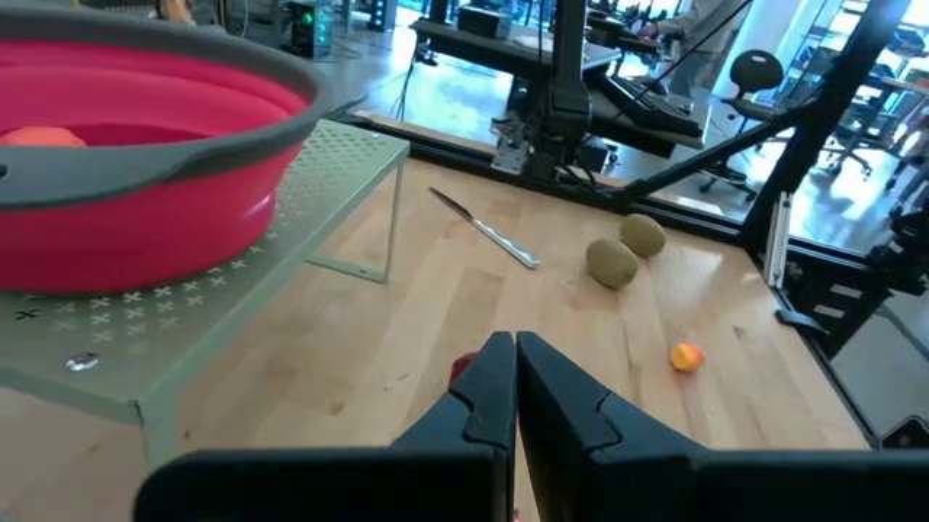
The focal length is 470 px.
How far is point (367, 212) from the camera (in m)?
0.623
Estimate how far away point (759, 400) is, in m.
0.463
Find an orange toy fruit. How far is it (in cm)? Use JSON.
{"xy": [685, 353], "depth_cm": 47.0}
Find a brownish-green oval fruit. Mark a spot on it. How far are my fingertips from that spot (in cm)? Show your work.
Where the fingertips would meet: at (511, 347), depth ≈ 11.0 cm
Brownish-green oval fruit: at (611, 261), depth ≈ 57.4 cm
Ahead = object depth - fingertip depth = 57.4 - 11.0 = 46.4 cm
Right of the fingertips ≈ 16.5 cm
Down from the fingertips ≈ -2.4 cm
Straight-line distance = √(ahead² + right² + down²) = √(46.4² + 16.5² + (-2.4)²) = 49.3 cm
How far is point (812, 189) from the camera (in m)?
3.645
